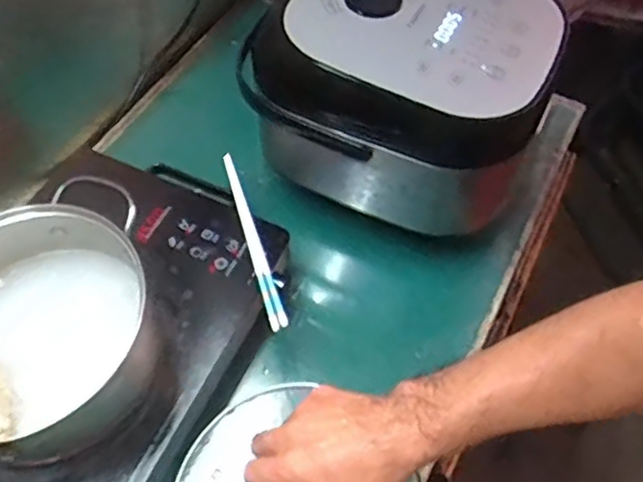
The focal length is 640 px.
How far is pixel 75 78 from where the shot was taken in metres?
0.844

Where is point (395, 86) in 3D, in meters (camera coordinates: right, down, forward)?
(0.071, -0.151, 0.610)

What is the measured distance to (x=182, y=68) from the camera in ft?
3.409

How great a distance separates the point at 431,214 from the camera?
2.394 ft

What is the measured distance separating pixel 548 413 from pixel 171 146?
0.781 metres

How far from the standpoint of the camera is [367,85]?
0.619 m

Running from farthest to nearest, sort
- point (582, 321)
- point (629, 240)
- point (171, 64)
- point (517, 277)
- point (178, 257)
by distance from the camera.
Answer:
point (629, 240) > point (171, 64) > point (517, 277) > point (178, 257) > point (582, 321)

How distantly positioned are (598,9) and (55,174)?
1757 millimetres

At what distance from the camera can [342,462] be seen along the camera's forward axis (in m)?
0.459

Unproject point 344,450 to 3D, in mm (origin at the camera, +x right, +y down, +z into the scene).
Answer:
(15, 145, 461)

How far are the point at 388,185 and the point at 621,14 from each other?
1605 millimetres

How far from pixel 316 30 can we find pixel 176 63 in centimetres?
45.2

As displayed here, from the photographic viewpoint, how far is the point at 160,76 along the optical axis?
3.298 feet

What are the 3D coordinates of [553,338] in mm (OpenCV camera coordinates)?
(157, 64, 448)

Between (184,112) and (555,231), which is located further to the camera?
(555,231)

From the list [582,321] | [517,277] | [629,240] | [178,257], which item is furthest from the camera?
[629,240]

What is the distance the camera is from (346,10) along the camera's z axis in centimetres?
68.1

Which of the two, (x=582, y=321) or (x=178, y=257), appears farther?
(x=178, y=257)

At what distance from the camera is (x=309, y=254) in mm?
933

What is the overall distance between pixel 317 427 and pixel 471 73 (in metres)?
0.379

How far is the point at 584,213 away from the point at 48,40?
5.421 ft

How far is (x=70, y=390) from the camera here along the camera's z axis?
59.3 centimetres

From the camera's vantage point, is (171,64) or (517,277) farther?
(171,64)
